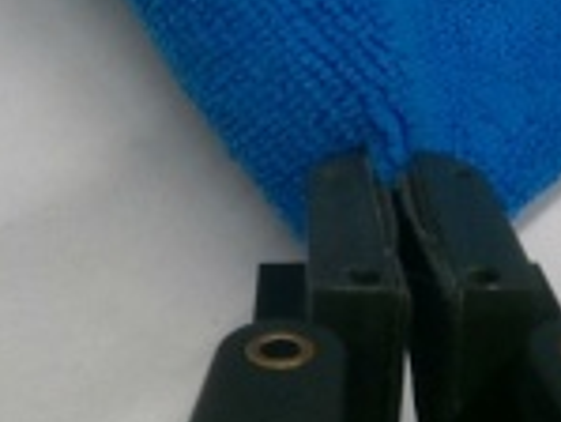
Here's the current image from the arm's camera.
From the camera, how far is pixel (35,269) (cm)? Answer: ~12.1 cm
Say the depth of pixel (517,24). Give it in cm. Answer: ~13.1 cm
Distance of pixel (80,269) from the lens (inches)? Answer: ~4.8 in
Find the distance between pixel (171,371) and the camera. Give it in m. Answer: ~0.121 m
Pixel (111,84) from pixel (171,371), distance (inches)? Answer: ~1.8 in
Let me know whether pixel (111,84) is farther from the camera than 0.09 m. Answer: yes
